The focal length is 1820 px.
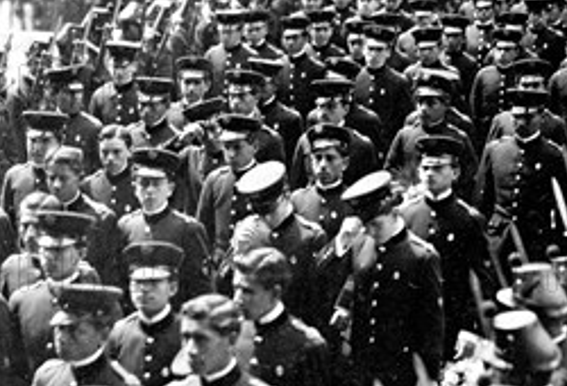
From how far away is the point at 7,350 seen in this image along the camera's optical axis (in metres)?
6.54

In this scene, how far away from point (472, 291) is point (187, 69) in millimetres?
2386

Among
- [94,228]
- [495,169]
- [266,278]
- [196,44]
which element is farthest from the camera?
[196,44]

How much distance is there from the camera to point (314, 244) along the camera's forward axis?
25.1 ft

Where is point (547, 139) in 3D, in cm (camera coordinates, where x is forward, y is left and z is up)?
(978, -142, 29)

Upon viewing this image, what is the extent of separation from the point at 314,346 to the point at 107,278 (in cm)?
175

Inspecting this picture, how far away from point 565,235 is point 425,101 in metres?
1.05

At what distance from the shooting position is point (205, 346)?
5463 millimetres

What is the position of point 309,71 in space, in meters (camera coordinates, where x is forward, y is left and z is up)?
(11.17, -0.16, 0.75)

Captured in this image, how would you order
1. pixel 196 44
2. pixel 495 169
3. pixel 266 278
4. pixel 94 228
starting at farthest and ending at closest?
pixel 196 44, pixel 495 169, pixel 94 228, pixel 266 278

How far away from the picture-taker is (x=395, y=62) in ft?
38.6

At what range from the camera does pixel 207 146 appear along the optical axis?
922 centimetres

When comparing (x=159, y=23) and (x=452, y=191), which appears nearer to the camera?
(x=452, y=191)

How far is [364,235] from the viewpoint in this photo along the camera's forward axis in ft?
24.4

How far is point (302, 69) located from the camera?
36.7ft

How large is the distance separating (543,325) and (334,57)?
4742mm

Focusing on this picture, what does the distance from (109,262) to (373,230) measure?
3.98 feet

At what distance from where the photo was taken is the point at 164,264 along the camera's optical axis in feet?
21.1

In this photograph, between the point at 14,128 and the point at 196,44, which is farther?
the point at 196,44

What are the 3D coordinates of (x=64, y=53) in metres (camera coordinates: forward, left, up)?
(11.13, 1.35, 0.86)

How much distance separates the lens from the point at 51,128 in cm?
873

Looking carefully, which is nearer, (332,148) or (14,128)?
(332,148)

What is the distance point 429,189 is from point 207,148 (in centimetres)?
142
